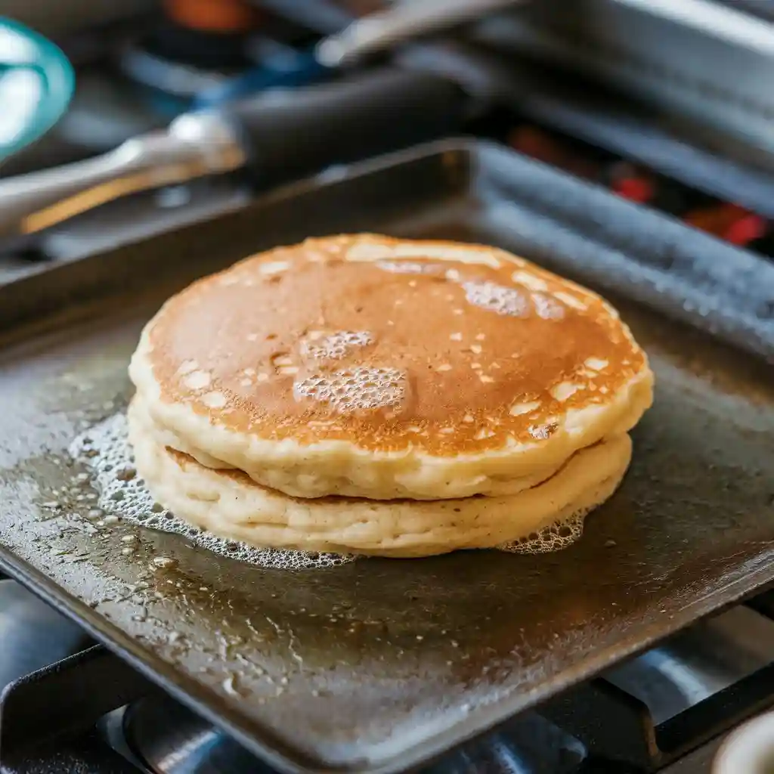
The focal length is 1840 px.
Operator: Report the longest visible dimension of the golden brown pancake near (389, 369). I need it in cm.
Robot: 12.5 cm
